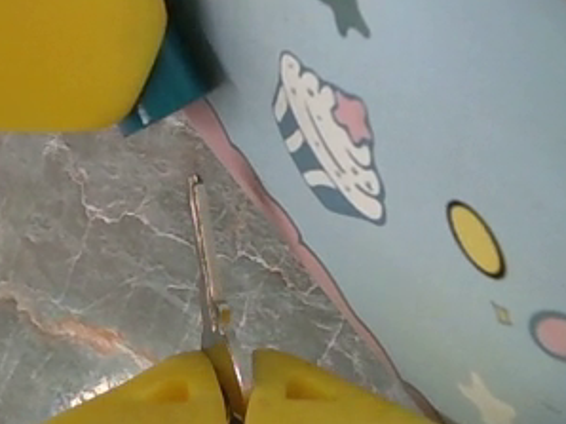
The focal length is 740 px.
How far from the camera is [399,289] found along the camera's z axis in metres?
0.08

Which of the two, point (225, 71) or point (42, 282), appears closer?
point (225, 71)

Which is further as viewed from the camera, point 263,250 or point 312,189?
point 263,250

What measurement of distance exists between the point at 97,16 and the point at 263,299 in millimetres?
110

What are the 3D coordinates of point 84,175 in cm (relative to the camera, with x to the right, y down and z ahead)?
(-5.3, -1.0, 19.7)

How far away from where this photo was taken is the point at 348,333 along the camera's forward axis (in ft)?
0.53

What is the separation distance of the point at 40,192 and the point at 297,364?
0.13 metres

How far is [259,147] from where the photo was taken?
0.09 meters

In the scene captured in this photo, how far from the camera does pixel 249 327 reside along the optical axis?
0.17 meters

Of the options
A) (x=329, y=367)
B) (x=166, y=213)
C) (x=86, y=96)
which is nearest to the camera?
(x=86, y=96)

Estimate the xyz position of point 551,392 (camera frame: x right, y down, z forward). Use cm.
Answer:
(2.3, 1.5, 6.6)

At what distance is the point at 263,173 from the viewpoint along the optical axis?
8.9 centimetres

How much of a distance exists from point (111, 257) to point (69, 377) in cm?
3.0

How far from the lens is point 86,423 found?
0.249 feet

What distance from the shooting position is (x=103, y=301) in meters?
0.19

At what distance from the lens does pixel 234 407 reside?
8.1 centimetres

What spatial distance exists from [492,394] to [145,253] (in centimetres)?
12.4
